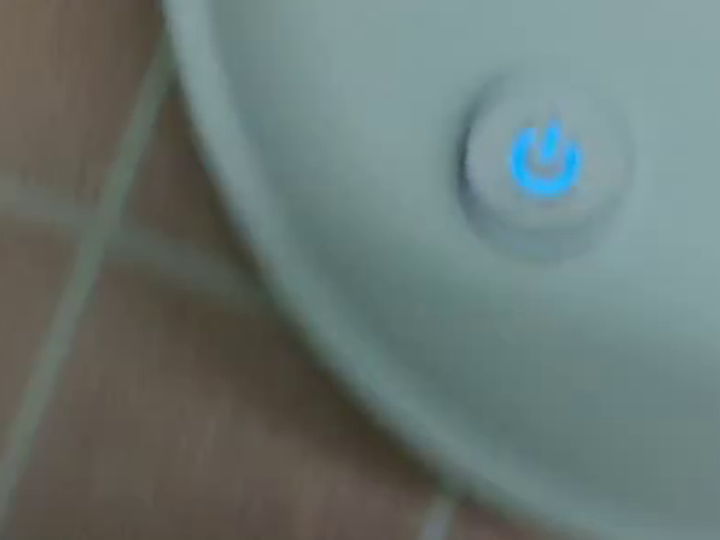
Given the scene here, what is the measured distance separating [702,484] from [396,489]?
0.136 feet

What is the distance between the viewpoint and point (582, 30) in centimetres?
15.5

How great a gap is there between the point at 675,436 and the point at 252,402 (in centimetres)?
5.3

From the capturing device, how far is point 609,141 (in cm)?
15.3

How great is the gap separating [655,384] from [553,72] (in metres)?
0.031

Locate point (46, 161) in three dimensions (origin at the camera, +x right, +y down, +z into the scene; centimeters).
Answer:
(-3.5, -1.2, 18.9)

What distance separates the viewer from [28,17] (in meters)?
0.189

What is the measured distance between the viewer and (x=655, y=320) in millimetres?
155

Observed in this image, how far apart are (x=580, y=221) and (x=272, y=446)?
0.169ft

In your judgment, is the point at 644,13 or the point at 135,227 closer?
the point at 644,13

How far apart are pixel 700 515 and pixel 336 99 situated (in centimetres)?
5.3

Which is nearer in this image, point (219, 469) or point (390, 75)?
point (390, 75)

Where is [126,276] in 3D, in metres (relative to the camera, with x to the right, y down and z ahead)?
(-0.026, 0.001, 0.188)

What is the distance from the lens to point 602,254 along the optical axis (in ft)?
0.508

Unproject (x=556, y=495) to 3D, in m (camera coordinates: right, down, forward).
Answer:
(0.019, 0.022, 0.159)

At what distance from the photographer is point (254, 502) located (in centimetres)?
18.7

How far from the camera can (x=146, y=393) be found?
0.188 meters

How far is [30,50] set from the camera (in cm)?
18.9

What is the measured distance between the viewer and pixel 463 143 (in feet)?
0.509
